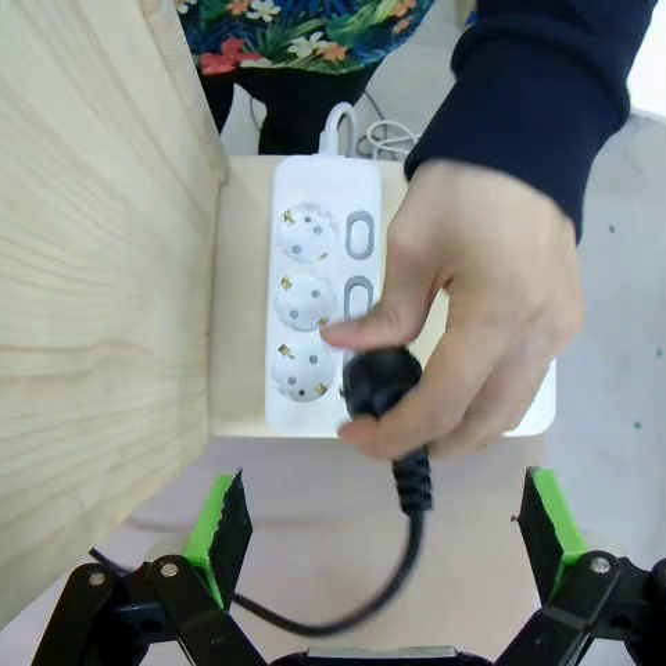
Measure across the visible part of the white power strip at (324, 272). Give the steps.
Actual size ≈ 17.8 cm
Edge pixels: (318, 435), (330, 155)
Size in the image = √((330 − 318)² + (435 − 155)²) = 280 px
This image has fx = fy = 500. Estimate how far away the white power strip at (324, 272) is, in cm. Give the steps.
Depth = focal length × actual size ÷ size in the image = 500 × 17.8 ÷ 280 = 31.8 cm
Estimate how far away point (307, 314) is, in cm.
30.3
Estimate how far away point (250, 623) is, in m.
0.37
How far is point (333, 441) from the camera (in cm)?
38.9
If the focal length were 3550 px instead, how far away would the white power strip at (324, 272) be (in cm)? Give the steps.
Depth = focal length × actual size ÷ size in the image = 3550 × 17.8 ÷ 280 = 225.7 cm
